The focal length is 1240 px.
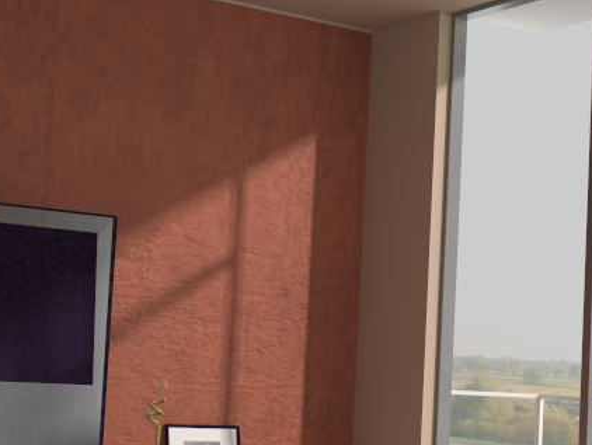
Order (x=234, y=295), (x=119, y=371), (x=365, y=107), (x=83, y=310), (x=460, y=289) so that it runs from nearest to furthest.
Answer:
(x=83, y=310)
(x=119, y=371)
(x=234, y=295)
(x=365, y=107)
(x=460, y=289)

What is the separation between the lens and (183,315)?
665 centimetres

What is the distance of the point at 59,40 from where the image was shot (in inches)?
248

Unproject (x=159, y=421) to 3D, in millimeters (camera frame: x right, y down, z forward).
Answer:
(-721, 1055, 6524)

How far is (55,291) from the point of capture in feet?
18.9

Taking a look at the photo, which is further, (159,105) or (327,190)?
(327,190)

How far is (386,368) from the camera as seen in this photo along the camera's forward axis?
7.09 meters

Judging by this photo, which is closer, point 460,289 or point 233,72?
point 233,72

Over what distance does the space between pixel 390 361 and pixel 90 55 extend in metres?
2.38

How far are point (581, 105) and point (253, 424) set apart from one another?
1820 cm

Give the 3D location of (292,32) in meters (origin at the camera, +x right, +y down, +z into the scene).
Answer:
(-0.03, -1.08, 7.17)

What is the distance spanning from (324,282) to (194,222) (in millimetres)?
930

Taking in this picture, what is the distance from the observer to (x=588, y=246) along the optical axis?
6.20m

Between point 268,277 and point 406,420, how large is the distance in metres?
1.09

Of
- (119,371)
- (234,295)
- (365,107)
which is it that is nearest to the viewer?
(119,371)

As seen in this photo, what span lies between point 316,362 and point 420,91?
5.34ft

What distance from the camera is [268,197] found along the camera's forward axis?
23.0ft

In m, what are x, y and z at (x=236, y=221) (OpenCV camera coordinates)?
(-0.33, -0.01, 6.88)

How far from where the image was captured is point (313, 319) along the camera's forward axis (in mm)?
7146

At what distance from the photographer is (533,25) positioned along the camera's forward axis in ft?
24.0

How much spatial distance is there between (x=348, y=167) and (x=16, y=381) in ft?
8.48

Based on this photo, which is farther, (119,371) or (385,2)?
(385,2)

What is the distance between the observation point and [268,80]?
7.06 m
